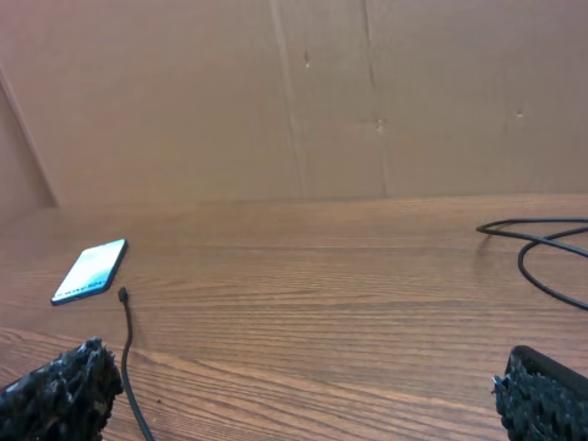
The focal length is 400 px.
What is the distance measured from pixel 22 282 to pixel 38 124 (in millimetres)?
458

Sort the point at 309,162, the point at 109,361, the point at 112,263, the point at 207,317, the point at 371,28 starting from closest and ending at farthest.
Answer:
the point at 109,361
the point at 207,317
the point at 371,28
the point at 112,263
the point at 309,162

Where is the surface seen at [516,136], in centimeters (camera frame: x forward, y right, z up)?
(52.5, 30.4, 11.5)

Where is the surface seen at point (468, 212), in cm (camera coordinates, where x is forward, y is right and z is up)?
(53.4, 24.0, 1.1)

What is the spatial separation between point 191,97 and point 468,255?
21.24 inches

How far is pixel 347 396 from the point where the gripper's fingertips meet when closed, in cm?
24.2

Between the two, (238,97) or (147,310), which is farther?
(238,97)

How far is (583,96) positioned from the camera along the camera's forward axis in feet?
1.555

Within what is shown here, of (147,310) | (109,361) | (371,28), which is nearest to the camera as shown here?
(109,361)

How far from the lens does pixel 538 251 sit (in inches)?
16.54

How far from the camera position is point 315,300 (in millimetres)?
432

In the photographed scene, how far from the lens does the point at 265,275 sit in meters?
0.503

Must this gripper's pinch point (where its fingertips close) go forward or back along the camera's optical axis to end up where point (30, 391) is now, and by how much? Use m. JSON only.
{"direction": "back", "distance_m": 0.025}

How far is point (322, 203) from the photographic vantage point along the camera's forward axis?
0.673 meters

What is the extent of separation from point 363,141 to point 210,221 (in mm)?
300

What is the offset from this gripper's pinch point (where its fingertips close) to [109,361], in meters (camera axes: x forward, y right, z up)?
(0.000, -0.048, 0.001)

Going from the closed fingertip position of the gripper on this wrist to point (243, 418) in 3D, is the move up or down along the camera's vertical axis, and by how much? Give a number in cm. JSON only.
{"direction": "down", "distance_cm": 12.2}

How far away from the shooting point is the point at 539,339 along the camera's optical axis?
316 millimetres

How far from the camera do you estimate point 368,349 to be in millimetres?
349

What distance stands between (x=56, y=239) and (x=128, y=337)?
0.460 meters

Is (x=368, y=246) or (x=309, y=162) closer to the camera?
(x=368, y=246)

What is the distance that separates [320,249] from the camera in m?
0.532

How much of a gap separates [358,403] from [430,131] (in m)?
0.410

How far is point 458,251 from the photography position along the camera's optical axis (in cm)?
45.4

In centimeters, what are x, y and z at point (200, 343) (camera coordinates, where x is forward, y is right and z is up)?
(41.1, -9.5, -12.6)

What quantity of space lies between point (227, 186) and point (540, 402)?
0.727 metres

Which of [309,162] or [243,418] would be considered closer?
[243,418]
